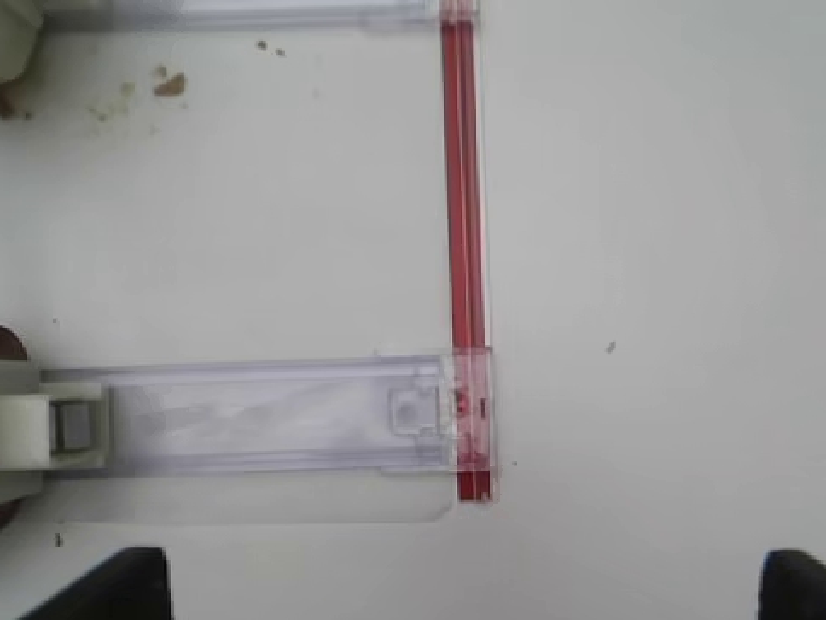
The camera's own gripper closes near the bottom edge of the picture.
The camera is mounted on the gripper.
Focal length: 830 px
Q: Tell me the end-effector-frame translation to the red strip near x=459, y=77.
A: left: 0.1 centimetres, up: 6.7 centimetres and forward: 17.8 centimetres
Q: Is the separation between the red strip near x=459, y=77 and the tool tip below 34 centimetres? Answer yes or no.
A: yes
